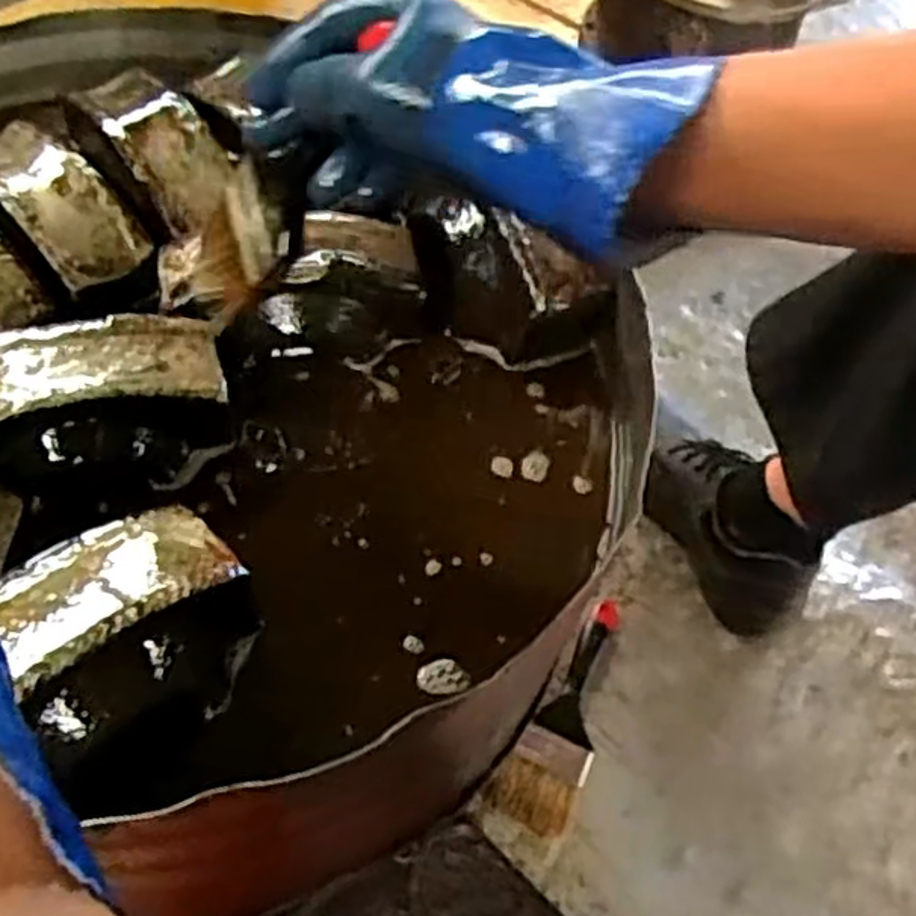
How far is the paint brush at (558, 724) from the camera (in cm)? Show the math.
Opposite edges: (618, 605), (490, 812)
Real span across the view ~ 20.0 cm
Span in pixels = sqrt((618 - 490)**2 + (812 - 605)**2) = 243 px
Focal length ~ 970 px
Distance from the camera = focal length * real span / span in pixels = 970 * 20.0 / 243 = 79.8 cm
